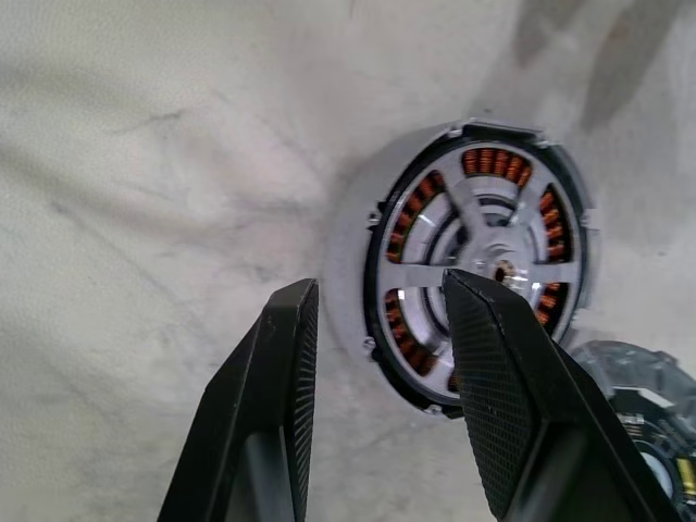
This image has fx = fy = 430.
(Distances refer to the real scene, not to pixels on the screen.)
Distance from point 113,413 to point 247,143? A rough figure will do. Spell it out. ninety-five millimetres
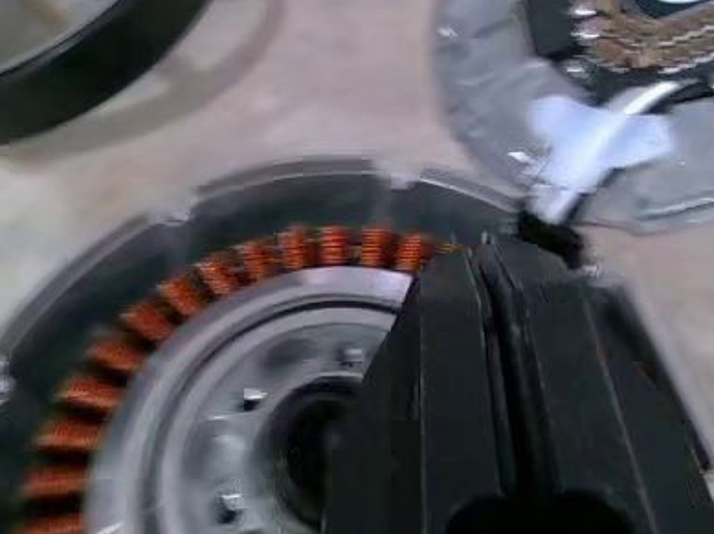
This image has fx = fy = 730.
Distance from point 634,76 to point 300,186? A rough figure will do. Spell it out. fifty-five millimetres
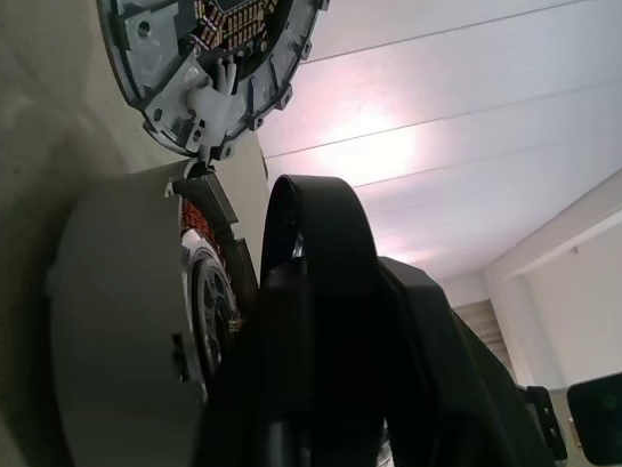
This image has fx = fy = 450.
Distance from point 376,431 to point 414,271? A rough figure will do. Spell it out. twenty-eight millimetres
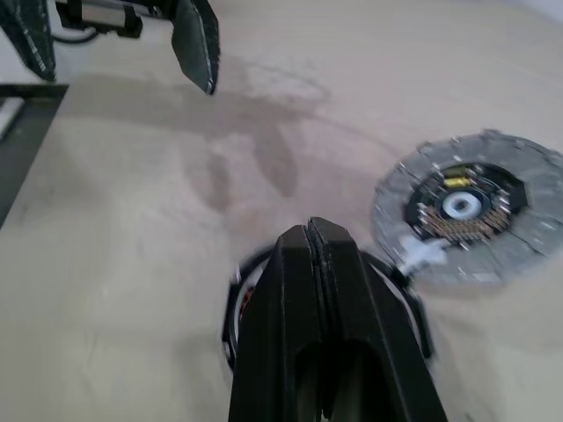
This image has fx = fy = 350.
Distance from point 78,178 to point 223,103? A rough figure will do. Spell it out. one hundred thirty-nine millimetres
